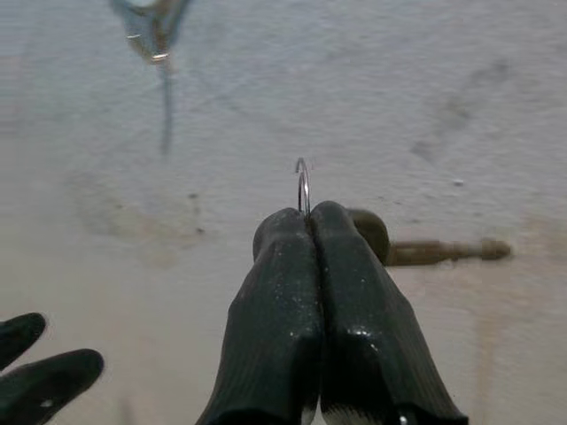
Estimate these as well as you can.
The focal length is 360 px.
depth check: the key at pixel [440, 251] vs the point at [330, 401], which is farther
the key at pixel [440, 251]
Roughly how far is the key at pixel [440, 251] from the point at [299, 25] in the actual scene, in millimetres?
123 mm
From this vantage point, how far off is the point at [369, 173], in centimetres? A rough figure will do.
17 cm
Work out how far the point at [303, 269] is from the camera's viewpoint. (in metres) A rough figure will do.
0.07 m
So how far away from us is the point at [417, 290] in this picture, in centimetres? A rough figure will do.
19 cm
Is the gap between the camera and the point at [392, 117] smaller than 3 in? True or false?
false
